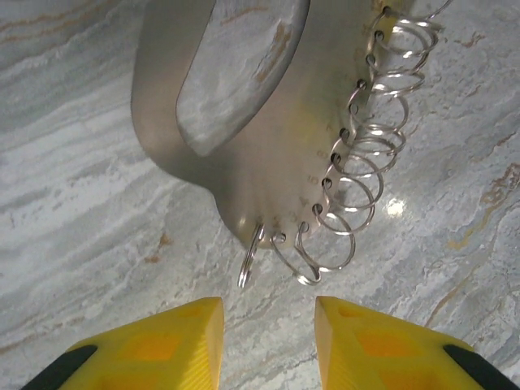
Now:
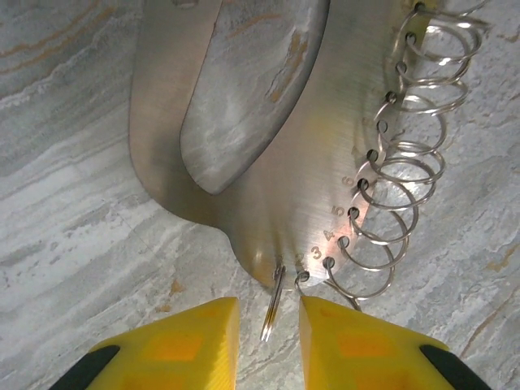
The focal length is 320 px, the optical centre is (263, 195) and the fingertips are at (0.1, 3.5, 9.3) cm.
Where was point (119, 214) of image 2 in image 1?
[118, 169]
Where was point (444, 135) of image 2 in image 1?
[407, 118]
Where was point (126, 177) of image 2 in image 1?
[126, 136]
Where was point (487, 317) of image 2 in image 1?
[449, 292]
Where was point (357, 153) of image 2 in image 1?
[330, 131]
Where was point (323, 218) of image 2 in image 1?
[300, 185]
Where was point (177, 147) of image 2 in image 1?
[173, 114]
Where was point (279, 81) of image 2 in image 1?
[264, 64]
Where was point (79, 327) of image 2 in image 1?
[74, 271]
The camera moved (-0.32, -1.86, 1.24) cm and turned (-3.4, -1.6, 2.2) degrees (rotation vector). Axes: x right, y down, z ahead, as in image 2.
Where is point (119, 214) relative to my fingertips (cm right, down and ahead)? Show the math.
Match in image 1: (118, 169)
Lens distortion: small
With the camera's turn undone = (118, 169) rotated by (3.4, 1.6, -2.2) degrees = (127, 156)
Parallax in y = 156 - 214 = -58 px
Pixels from centre = 156 - 195 = -39 px
Depth = (focal length * move down - pixels from centre * move ahead) / parallax = (320 * (-1.86) - (-39) * 1.24) / (-58) = (-595.2 - (-48.36)) / (-58) = -546.84 / (-58) = 9.4 cm
Right of the camera = (x - centre x) * depth / focal length = (119 - 263) * 9.4 / 320 = -4.2 cm
Down from the camera = (y - centre y) * depth / focal length = (214 - 195) * 9.4 / 320 = 0.6 cm
From the fingertips = (right, down, depth) - fingertips = (-4.2, 0.6, 9.4) - (0.1, 3.5, 9.3) = (-4.3, -2.9, 0.1) cm
Is that point where the fingertips would close? no
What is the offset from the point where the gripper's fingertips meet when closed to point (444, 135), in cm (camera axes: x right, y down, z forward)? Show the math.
Match in image 1: (407, 118)
Lens distortion: small
With the camera's turn undone = (407, 118) rotated by (3.4, 1.6, -2.2) degrees = (417, 91)
Parallax in y = 91 - 135 = -44 px
Pixels from centre = 91 - 195 = -104 px
Depth = (focal length * move down - pixels from centre * move ahead) / parallax = (320 * (-1.86) - (-104) * 1.24) / (-44) = (-595.2 - (-128.96)) / (-44) = -466.24 / (-44) = 10.6 cm
Right of the camera = (x - centre x) * depth / focal length = (444 - 263) * 10.6 / 320 = 6.0 cm
Down from the camera = (y - centre y) * depth / focal length = (135 - 195) * 10.6 / 320 = -2.0 cm
From the fingertips = (right, down, depth) - fingertips = (6.0, -2.0, 10.6) - (0.1, 3.5, 9.3) = (5.9, -5.5, 1.3) cm
Is that point where the fingertips would close? no
